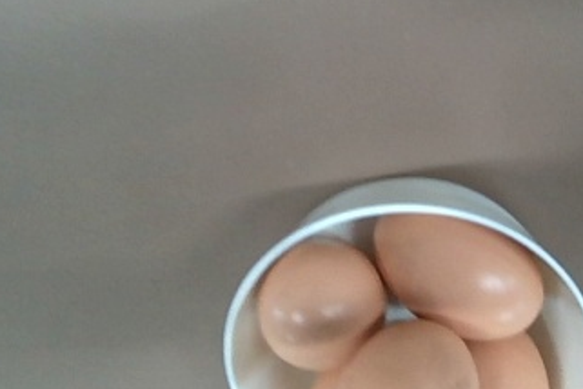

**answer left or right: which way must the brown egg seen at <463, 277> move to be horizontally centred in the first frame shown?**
left

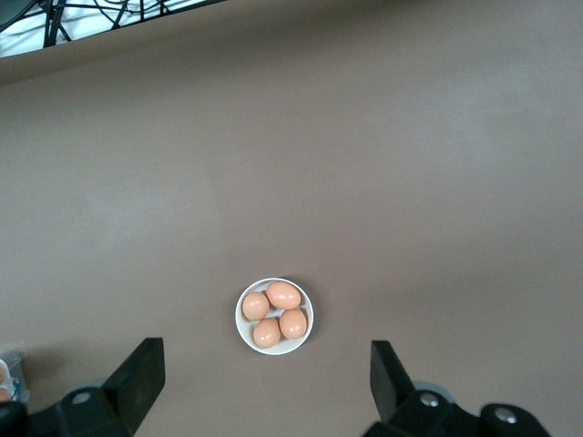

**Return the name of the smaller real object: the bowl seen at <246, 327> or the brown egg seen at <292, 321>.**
the brown egg

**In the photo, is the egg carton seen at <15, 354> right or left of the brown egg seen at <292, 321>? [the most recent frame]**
left

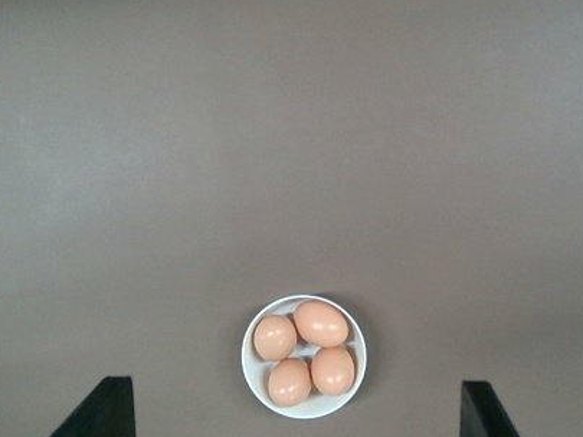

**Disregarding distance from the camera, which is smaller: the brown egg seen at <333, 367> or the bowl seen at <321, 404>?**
the brown egg

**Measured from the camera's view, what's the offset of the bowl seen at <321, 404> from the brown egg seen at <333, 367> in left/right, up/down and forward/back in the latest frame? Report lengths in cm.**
1.1 cm to the left, 3.8 cm down, 0.6 cm forward

